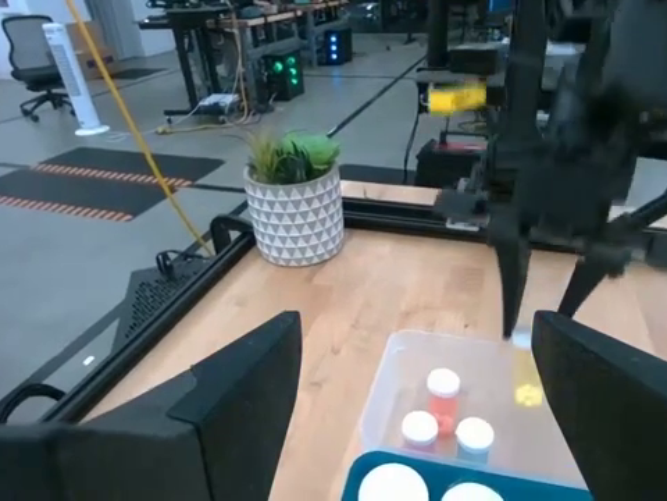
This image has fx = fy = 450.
In this image, the depth of the spot at column 238, row 128 is roughly 4.18m.
In this image, the depth of the spot at column 359, row 472 is roughly 0.30m.
In this image, the depth of the spot at column 531, row 188 is roughly 0.25m.
In this image, the depth of the spot at column 342, row 117 is roughly 4.25m.
In this image, the depth of the spot at column 268, row 95 is roughly 4.82m.
